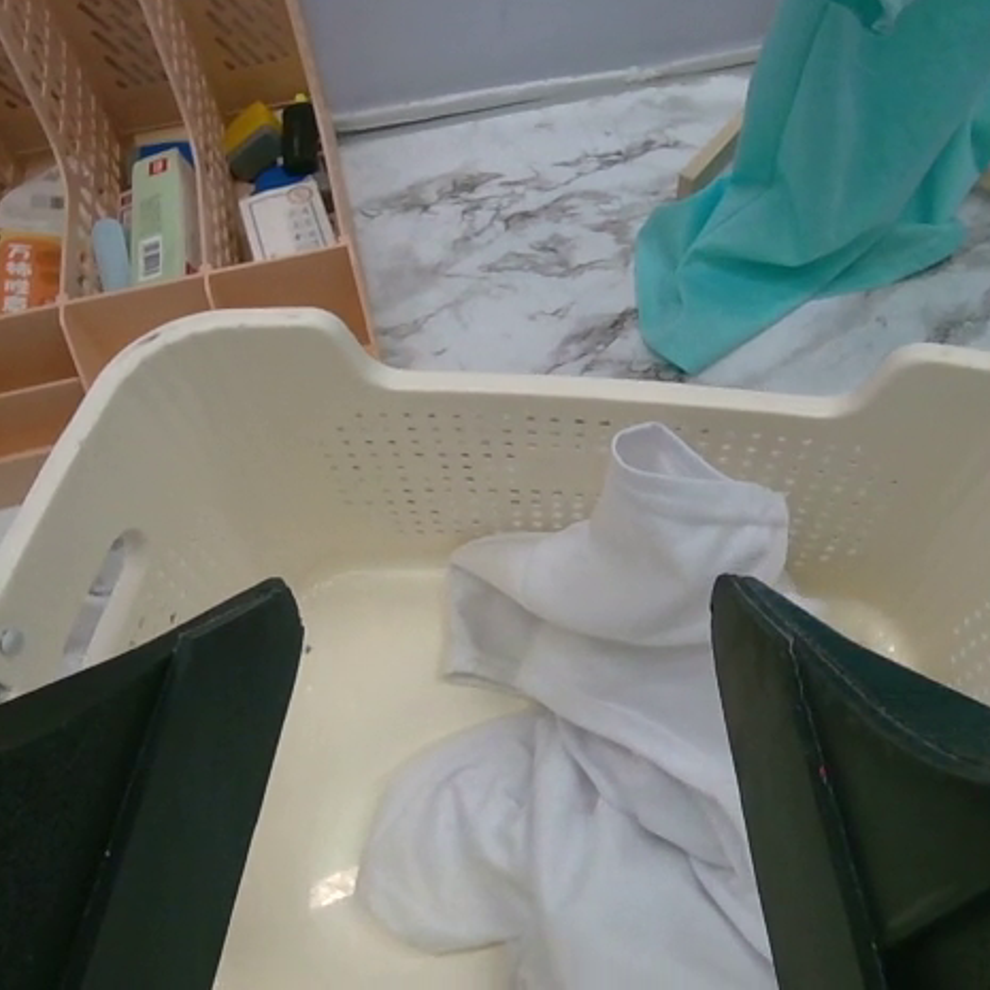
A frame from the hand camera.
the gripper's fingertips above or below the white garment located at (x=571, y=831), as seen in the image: above
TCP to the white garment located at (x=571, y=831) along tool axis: 3.1 cm
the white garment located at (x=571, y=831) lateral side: right
